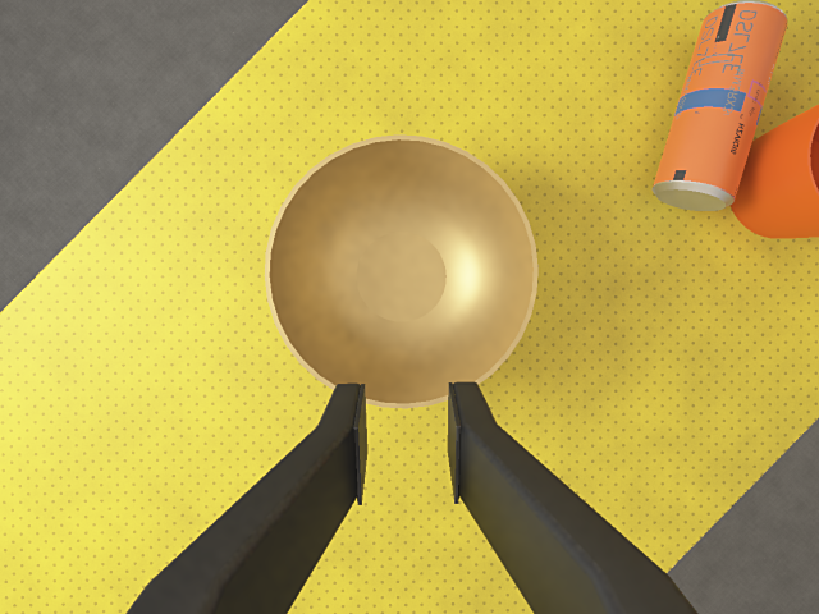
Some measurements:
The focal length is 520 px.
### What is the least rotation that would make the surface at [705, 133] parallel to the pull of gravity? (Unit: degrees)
around 58°

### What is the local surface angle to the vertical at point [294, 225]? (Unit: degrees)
around 17°

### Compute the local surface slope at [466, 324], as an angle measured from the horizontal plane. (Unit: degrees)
around 46°

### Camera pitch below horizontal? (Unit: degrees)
around 88°

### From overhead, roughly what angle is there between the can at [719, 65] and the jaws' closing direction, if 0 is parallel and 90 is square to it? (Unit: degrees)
around 73°

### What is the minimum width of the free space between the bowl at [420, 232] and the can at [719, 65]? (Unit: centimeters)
around 11.3 cm

